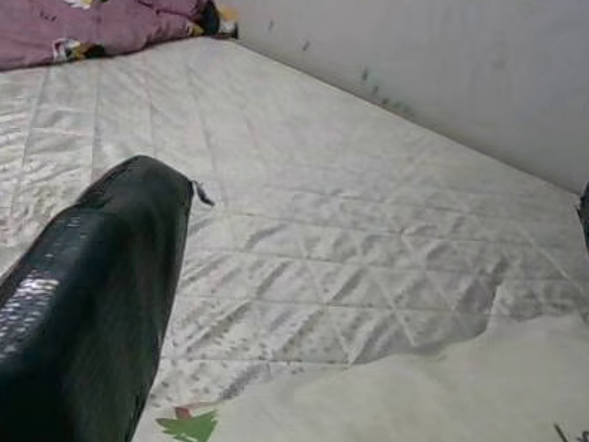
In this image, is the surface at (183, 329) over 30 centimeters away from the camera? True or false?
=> True
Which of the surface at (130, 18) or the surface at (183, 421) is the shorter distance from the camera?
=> surface at (183, 421)
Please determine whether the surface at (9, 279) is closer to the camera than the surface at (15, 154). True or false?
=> True
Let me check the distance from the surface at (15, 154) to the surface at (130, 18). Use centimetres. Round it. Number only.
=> 70
